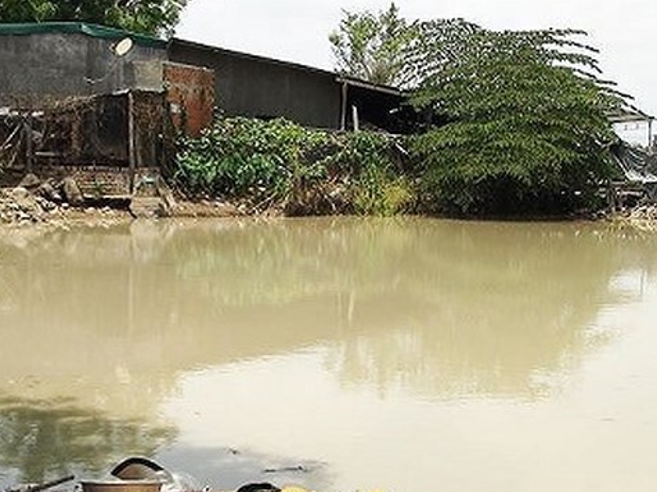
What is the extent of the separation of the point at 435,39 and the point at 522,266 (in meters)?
11.1

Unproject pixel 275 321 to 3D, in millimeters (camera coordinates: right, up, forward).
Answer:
(-474, -681, 9660)

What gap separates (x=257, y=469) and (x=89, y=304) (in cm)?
556

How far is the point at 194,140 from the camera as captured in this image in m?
21.3

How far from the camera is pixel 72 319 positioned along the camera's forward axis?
31.1ft

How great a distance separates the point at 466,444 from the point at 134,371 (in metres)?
2.73

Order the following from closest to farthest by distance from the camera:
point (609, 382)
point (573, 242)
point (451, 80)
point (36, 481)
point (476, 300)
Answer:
point (36, 481) < point (609, 382) < point (476, 300) < point (573, 242) < point (451, 80)

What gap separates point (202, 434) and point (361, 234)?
42.0 feet

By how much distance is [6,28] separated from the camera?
69.5ft

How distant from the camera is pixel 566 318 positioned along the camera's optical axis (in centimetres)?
1015

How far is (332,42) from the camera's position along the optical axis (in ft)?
125

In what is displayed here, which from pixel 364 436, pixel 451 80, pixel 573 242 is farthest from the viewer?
pixel 451 80

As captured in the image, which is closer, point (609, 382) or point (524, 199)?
point (609, 382)

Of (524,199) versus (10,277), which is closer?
(10,277)

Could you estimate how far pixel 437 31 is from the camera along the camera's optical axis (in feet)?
80.0

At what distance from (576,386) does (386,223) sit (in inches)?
547

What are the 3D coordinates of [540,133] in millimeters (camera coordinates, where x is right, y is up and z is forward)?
(4278, 2279, 21559)

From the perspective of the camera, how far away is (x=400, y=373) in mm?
7516

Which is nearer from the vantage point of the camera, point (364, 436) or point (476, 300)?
point (364, 436)

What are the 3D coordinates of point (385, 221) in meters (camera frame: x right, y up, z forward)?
(1.13, 0.48, 21.20)

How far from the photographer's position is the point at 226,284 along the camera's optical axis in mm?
11928

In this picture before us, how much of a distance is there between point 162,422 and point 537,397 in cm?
238

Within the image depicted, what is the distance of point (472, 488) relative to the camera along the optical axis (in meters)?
4.95
